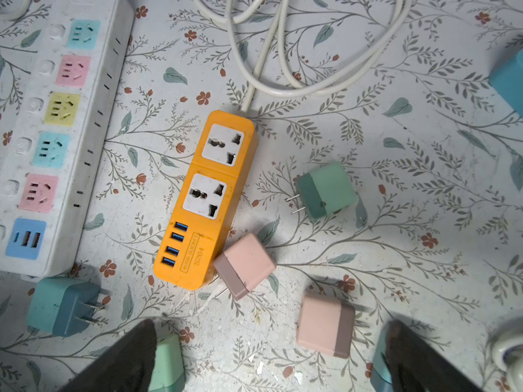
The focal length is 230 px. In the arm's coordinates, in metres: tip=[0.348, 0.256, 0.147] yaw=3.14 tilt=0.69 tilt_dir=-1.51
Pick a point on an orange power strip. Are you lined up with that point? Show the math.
Orange power strip: at (209, 198)
Where the gripper would land if it went straight down: (282, 290)
Error right in the picture ~ -0.067 m
Error up in the picture ~ 0.080 m
Picture right, in the arm's axes = (cos(yaw), sin(yaw)) = (cos(3.14), sin(3.14)) = (-1.000, 0.002)
Picture up, in the arm's axes = (-sin(yaw), cos(yaw)) = (-0.002, -1.000)
Move = error right * picture right + error up * picture up = -0.067 * (-1.000, 0.002) + 0.080 * (-0.002, -1.000) = (0.067, -0.080) m
Goal = tip + move = (0.348, 0.256) + (0.067, -0.080) = (0.415, 0.176) m
Length of the move = sqrt(0.067**2 + (-0.080)**2) = 0.104 m
Lined up (within 0.02 m)? 0.104 >= 0.02, so no
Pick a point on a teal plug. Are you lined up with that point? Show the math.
Teal plug: at (326, 192)
Where the gripper would land if it went straight down: (282, 290)
Error right in the picture ~ 0.042 m
Error up in the picture ~ 0.085 m
Picture right, in the arm's axes = (cos(yaw), sin(yaw)) = (cos(3.14), sin(3.14)) = (-1.000, 0.002)
Picture up, in the arm's axes = (-sin(yaw), cos(yaw)) = (-0.002, -1.000)
Move = error right * picture right + error up * picture up = 0.042 * (-1.000, 0.002) + 0.085 * (-0.002, -1.000) = (-0.042, -0.085) m
Goal = tip + move = (0.348, 0.256) + (-0.042, -0.085) = (0.306, 0.171) m
Length of the move = sqrt((-0.042)**2 + (-0.085)**2) = 0.095 m
Lined up (within 0.02 m)? 0.095 >= 0.02, so no
